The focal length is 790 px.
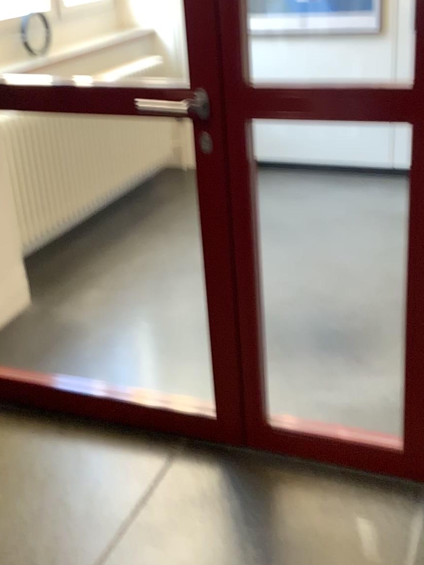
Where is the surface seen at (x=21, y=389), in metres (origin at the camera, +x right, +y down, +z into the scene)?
(-0.64, 0.36, 2.68)

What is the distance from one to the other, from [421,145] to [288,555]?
106cm

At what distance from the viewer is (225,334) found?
7.39 feet

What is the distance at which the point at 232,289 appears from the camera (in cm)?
218

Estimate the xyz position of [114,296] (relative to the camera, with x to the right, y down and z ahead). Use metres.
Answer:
(-0.42, 0.06, 3.39)

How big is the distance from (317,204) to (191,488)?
92.1 inches

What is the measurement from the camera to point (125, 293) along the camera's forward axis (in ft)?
11.2

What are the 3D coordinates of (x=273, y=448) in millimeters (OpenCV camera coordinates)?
(181, 489, 2343)

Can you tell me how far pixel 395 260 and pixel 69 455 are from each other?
1.83 meters

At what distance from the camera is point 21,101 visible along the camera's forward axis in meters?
2.03

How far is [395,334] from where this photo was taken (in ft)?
9.67

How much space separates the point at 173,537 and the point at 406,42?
1.36 m

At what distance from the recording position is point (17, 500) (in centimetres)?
226

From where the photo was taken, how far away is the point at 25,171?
11.7 ft

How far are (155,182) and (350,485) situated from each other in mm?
2875

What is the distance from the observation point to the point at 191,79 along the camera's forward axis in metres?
1.96

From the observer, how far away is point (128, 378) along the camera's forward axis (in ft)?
9.12
